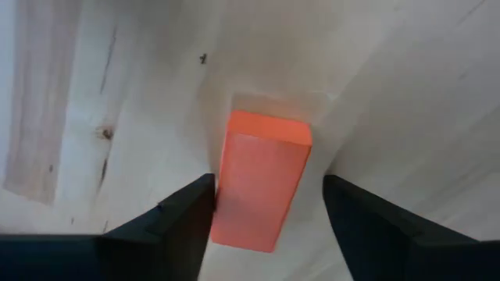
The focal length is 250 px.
Is the orange block small enough across to fit a 40 mm opening? (yes/no)
Yes

